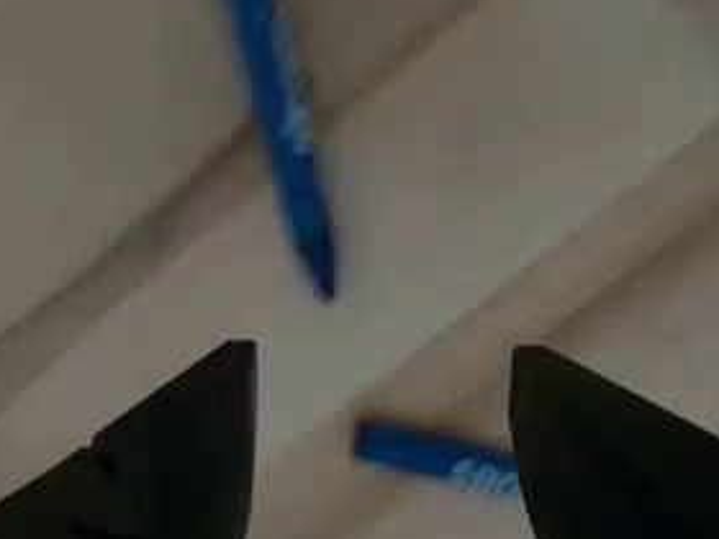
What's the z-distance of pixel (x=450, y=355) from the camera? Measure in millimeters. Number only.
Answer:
159
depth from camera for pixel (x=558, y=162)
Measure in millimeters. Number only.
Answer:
143
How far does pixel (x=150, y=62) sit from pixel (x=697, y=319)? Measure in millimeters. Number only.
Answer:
109
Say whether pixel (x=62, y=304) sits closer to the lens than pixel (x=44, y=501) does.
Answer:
no
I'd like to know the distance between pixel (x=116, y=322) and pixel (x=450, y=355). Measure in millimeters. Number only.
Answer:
63
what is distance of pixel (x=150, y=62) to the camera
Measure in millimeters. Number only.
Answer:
131
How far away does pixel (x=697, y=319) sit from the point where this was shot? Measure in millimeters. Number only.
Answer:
159
